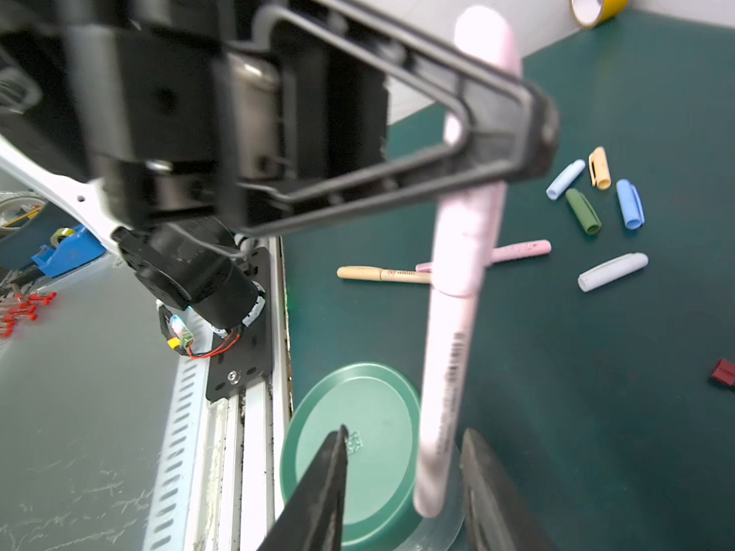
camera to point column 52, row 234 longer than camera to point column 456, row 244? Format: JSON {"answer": true}
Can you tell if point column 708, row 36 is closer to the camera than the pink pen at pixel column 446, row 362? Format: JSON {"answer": false}
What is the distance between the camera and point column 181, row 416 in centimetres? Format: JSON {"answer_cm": 37.7}
